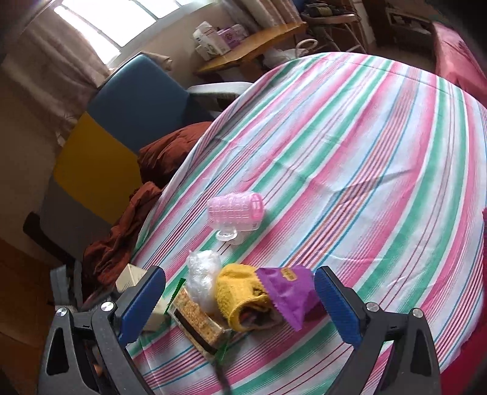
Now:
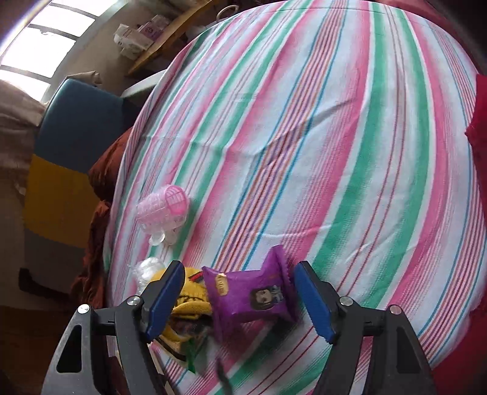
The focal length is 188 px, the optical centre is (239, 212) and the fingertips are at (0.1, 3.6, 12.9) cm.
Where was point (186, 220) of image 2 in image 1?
[258, 227]
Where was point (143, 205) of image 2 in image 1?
[221, 201]
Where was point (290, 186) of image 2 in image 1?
[358, 223]
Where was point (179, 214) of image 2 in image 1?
[256, 220]
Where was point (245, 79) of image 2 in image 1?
[332, 124]
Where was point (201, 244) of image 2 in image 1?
[268, 251]
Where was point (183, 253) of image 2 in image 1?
[246, 254]
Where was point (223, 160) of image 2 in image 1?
[305, 187]
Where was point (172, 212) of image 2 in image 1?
[252, 216]
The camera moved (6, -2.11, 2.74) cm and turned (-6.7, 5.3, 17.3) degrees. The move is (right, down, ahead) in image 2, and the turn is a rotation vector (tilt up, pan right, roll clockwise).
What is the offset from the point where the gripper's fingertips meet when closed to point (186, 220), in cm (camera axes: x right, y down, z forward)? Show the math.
Match in image 1: (258, 227)
Lens distortion: small
Without the rotation = (258, 227) rotated by (6.7, -5.3, -17.3) degrees = (241, 202)
Parallax in x = 241 - 186 = 55 px
Pixels from centre = 241 - 239 = 2 px
Depth = (focal length * move right - pixels from centre * move ahead) / parallax = (188 * 6 - 2 * 2.74) / 55 = (1128 - 5.48) / 55 = 1122.52 / 55 = 20.4 cm
Right of the camera: about -5.9 cm
Down from the camera: about 0.9 cm
Offset = (right, down, depth) - fingertips = (-5.9, 0.9, 20.4) - (0.1, 3.6, 12.9) = (-6.0, -2.7, 7.5) cm
Would closing now pinch that exact spot? no
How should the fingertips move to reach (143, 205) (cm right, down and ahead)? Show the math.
Match in image 1: (221, 201)
Lens distortion: too large to triangulate
Estimated depth: about 19.7 cm
Right of the camera: about -11.0 cm
Down from the camera: about -0.8 cm
Offset = (right, down, depth) - fingertips = (-11.0, -0.8, 19.7) - (0.1, 3.6, 12.9) = (-11.1, -4.4, 6.8) cm
Would closing now pinch that exact spot? no
